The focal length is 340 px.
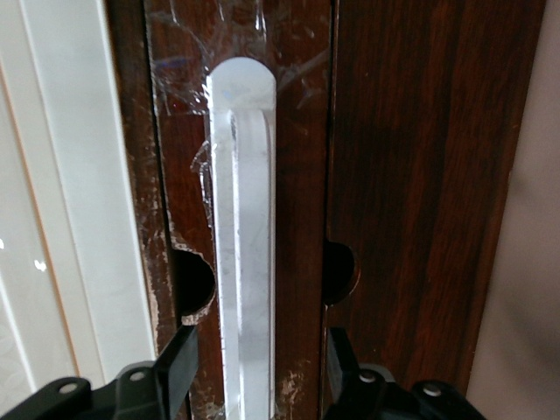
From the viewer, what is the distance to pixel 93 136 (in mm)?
142

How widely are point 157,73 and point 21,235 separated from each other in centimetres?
9.4

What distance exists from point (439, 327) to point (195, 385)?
0.16 metres

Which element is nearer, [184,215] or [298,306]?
[184,215]

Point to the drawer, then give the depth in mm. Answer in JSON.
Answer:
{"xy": [411, 175], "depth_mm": 183}

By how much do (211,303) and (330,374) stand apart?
73mm

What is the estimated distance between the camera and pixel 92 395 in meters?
0.10

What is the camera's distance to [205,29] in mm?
140

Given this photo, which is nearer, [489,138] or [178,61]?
[178,61]

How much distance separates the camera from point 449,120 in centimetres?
17.7

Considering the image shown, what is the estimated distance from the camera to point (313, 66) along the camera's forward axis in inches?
6.06

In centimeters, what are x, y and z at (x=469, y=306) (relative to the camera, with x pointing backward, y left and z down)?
(-21.9, -12.1, 6.0)

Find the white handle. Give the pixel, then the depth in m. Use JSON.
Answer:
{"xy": [243, 219], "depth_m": 0.153}

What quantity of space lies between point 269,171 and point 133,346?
0.391 feet

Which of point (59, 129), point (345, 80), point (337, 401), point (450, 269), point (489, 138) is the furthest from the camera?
point (450, 269)

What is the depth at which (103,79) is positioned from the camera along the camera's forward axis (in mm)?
136

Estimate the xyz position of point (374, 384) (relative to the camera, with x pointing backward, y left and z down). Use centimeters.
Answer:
(-10.6, -2.9, 5.3)

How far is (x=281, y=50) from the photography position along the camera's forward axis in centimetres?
14.8

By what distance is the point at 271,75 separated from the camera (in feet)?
0.48
